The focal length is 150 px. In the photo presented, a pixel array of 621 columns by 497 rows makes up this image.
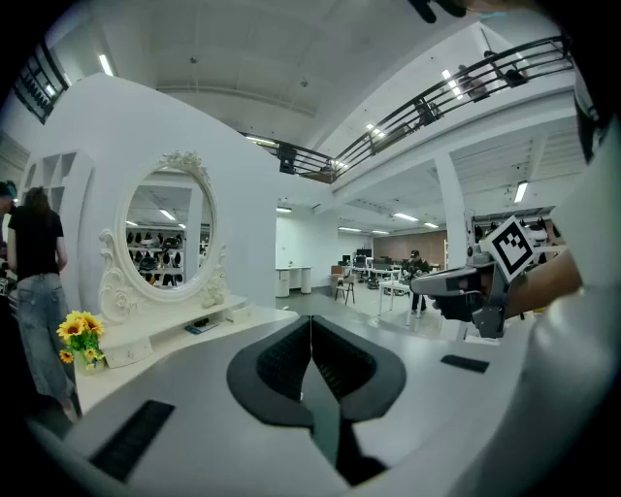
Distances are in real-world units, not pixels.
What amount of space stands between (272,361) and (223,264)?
0.897m

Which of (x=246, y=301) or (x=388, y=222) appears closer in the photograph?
(x=246, y=301)

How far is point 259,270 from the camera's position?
3.880 feet

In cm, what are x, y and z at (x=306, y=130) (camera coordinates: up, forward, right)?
(358.8, 378.8, -11.1)

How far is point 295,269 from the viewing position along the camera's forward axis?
166.11 inches

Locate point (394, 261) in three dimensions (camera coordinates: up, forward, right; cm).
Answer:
(-56.1, 530.3, 334.3)

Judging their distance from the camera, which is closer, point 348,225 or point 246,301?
point 246,301

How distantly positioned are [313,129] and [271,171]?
3.779 meters

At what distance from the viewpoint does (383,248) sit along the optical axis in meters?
5.656

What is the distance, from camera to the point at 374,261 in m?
5.550

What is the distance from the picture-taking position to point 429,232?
504.9cm

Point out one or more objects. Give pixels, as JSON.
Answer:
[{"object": "table", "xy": [160, 351]}]

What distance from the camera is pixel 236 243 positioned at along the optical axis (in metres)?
1.090

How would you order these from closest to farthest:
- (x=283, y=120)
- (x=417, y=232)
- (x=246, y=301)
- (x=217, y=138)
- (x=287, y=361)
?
(x=287, y=361) → (x=246, y=301) → (x=217, y=138) → (x=283, y=120) → (x=417, y=232)

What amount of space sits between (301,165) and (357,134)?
1.846 meters

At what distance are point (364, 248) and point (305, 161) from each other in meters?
3.912

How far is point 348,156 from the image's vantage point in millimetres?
3376

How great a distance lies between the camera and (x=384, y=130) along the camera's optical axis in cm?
238.9
